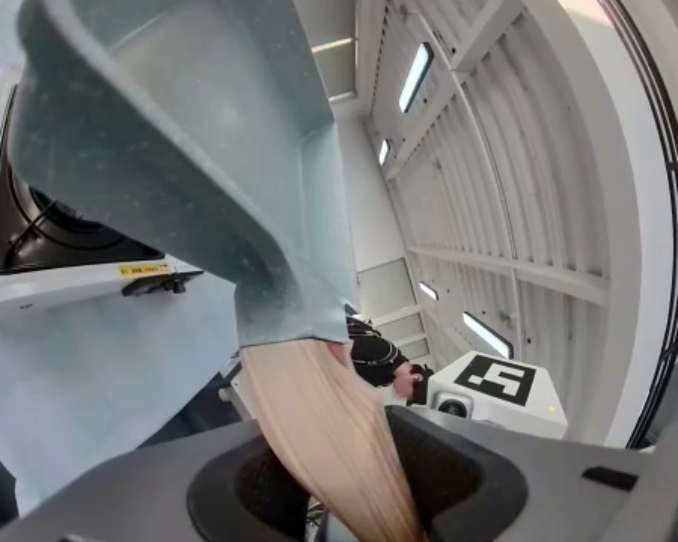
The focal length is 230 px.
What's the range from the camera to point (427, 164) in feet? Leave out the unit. 11
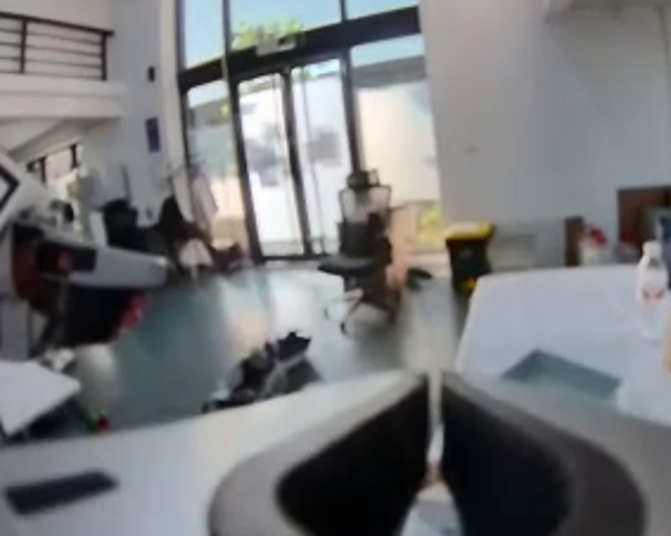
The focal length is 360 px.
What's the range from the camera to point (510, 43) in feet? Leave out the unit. 8
